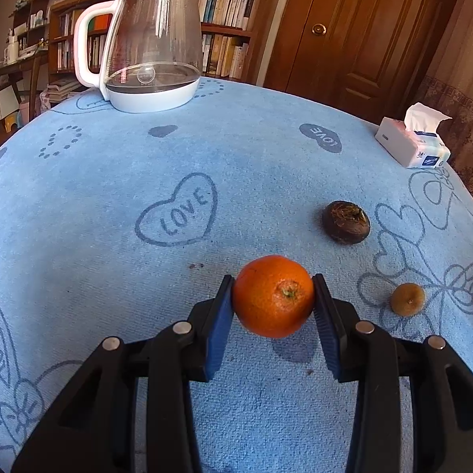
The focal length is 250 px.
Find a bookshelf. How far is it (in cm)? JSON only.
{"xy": [255, 38], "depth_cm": 89.5}
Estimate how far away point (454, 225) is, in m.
0.27
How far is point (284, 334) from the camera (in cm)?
10.4
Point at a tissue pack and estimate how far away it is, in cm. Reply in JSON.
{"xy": [414, 148], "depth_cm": 32.3}
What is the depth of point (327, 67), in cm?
110.2
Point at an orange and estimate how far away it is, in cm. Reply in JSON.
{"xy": [272, 292], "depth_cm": 9.8}
